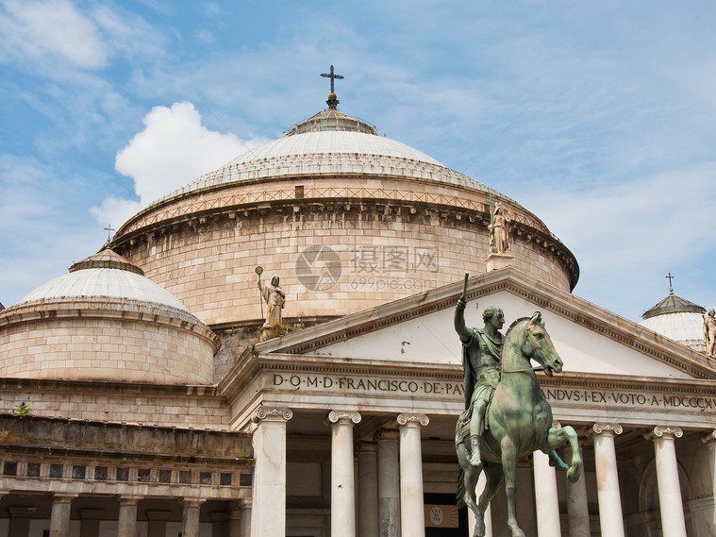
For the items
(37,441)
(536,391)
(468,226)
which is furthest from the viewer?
(468,226)

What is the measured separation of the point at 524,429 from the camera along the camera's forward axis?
13695 millimetres

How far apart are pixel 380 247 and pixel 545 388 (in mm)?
11145

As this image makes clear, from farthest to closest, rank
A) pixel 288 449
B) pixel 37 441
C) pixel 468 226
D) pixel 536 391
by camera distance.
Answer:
pixel 468 226, pixel 288 449, pixel 37 441, pixel 536 391

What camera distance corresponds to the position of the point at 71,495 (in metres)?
26.8

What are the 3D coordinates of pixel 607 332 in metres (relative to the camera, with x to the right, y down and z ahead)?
(7.99, 2.06, 31.00)

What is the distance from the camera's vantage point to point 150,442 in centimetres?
2809

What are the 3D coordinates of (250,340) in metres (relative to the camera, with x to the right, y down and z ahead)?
(-4.05, 2.70, 36.51)

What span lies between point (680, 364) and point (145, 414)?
1727 centimetres

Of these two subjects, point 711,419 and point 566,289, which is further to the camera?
point 566,289

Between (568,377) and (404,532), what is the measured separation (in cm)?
705

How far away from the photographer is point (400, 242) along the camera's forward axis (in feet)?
128

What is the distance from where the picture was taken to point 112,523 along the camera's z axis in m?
29.9

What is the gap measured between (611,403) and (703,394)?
338 centimetres

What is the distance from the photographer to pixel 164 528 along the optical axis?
30533 mm

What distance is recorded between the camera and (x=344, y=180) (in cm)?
4085

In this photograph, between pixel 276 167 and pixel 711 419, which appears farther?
pixel 276 167

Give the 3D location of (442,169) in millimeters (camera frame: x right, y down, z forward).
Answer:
(3892, -4540, 44369)

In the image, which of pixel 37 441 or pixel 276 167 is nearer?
pixel 37 441

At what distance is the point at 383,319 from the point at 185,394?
7.24 m

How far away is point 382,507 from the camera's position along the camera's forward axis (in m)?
28.4

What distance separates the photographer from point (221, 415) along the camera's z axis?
104ft

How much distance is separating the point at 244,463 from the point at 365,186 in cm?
1593
